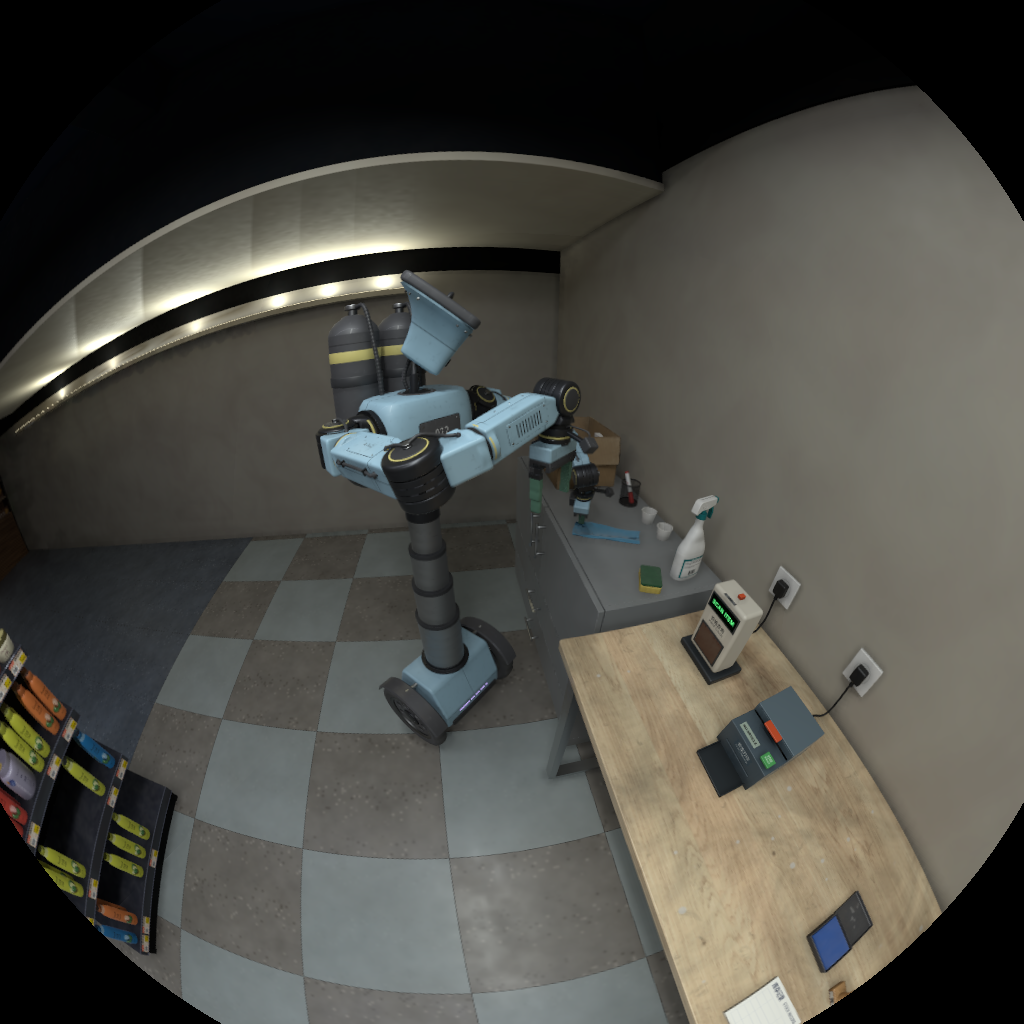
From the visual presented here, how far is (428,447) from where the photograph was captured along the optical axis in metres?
0.48

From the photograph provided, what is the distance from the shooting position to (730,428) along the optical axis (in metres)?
0.90

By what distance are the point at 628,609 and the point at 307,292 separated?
274.6 cm

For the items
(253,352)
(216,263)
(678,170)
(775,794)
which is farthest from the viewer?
(253,352)

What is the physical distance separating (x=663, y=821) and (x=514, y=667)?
137.1cm

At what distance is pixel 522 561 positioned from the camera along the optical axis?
6.553ft

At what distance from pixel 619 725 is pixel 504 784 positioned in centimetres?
92.4

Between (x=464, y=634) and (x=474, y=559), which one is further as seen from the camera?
(x=474, y=559)

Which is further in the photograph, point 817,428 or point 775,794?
point 817,428

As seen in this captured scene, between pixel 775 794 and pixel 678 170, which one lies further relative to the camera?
pixel 678 170

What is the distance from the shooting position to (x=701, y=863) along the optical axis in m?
0.32

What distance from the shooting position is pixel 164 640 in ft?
4.93

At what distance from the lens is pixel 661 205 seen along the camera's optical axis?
924mm

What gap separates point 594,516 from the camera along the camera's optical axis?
4.415 feet

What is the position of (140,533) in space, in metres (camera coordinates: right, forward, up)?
(-4.134, 2.382, -0.239)

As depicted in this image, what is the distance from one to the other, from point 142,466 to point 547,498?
3.85 m

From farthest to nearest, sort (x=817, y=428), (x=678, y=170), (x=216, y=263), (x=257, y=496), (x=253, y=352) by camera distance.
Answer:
(x=257, y=496) > (x=253, y=352) > (x=216, y=263) > (x=678, y=170) > (x=817, y=428)

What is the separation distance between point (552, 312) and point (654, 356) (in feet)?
4.52

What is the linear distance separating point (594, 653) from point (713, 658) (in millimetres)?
281

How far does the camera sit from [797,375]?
61.6 centimetres

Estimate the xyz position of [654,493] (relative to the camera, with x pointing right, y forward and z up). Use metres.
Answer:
(0.588, 1.383, 0.076)

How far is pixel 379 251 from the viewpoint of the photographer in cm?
185.1

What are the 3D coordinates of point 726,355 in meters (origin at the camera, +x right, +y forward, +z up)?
(0.642, 0.855, 0.468)
